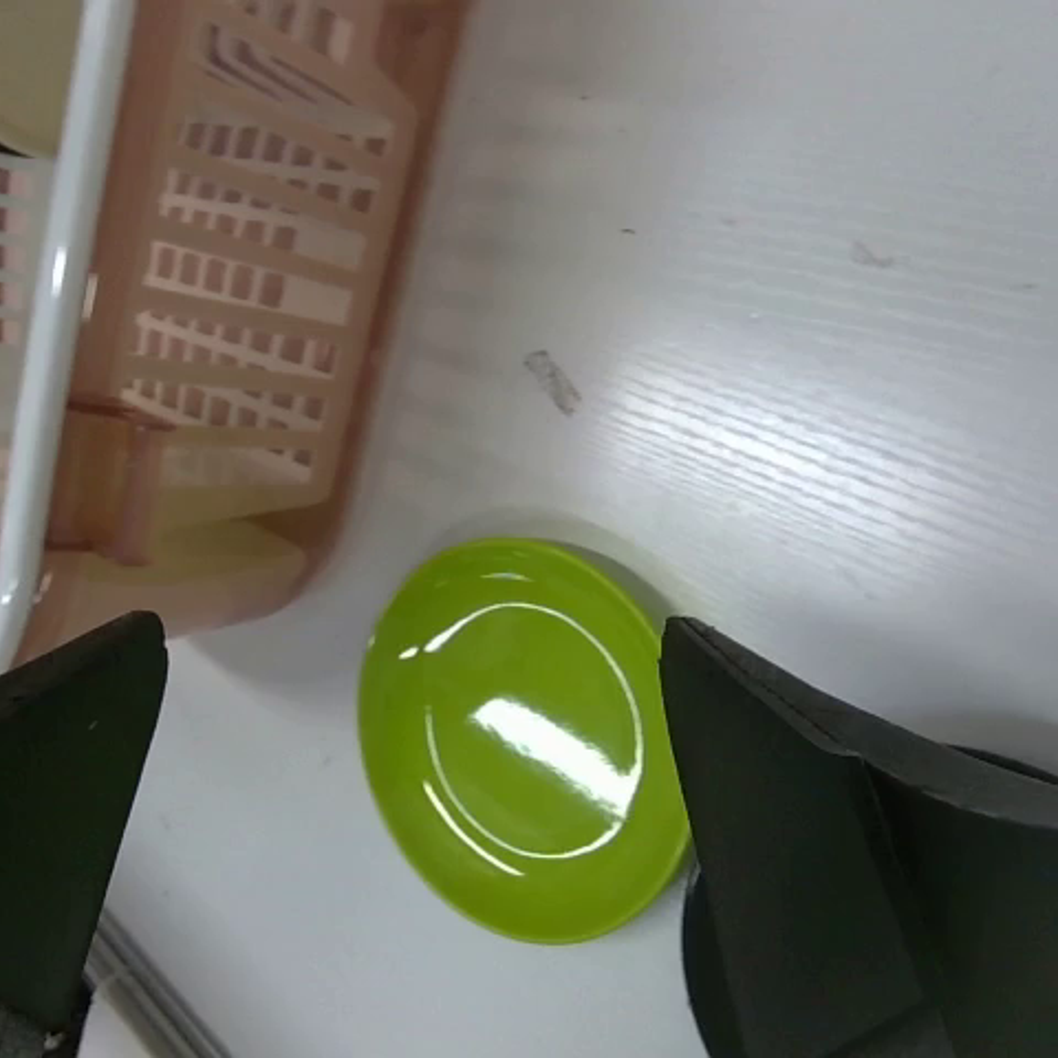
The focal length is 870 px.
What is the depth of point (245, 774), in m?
0.44
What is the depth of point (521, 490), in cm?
33.9
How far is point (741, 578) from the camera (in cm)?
28.6
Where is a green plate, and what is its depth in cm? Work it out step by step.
Location: (514, 732)
Edges: (485, 540), (549, 942)
Apparent size = sqrt((549 - 485)^2 + (942 - 540)^2) = 407 px
Physical size: about 14.8 cm
Distance = focal length * physical size / apparent size = 870 * 14.8 / 407 = 31.6 cm
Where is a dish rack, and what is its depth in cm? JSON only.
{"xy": [34, 419], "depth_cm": 24.2}
